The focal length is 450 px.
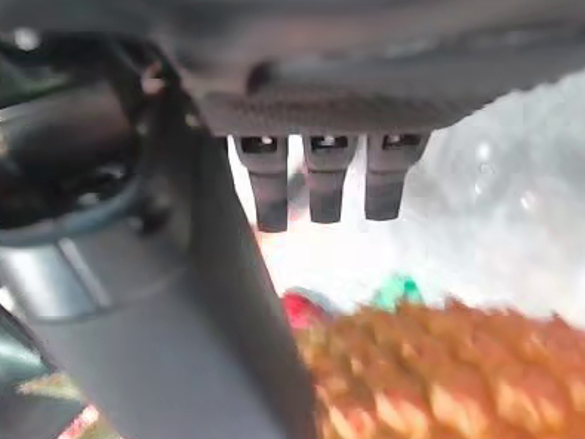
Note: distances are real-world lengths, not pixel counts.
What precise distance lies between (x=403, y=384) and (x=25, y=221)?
0.381 ft

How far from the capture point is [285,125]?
70 mm

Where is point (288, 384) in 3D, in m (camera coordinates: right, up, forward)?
(-0.001, -0.032, 0.084)

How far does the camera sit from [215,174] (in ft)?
0.21

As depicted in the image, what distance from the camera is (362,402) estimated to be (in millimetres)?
135

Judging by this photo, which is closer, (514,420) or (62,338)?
(62,338)

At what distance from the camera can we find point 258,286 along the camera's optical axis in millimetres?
74

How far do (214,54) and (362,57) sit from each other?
15mm

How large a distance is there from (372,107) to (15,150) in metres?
0.04

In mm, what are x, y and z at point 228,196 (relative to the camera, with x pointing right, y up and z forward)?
(-10, 3, 69)

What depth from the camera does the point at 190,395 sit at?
67 mm

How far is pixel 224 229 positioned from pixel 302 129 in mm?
22

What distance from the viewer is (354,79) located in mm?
51

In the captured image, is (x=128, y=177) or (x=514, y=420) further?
(x=514, y=420)

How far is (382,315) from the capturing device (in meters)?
0.16

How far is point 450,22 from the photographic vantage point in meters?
0.04

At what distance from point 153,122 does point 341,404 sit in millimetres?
111

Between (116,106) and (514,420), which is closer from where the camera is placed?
(116,106)

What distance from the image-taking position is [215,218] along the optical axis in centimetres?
6.2

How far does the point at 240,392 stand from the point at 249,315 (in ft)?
0.04

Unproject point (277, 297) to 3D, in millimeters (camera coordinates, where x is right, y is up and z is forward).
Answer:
(-3, -15, 85)
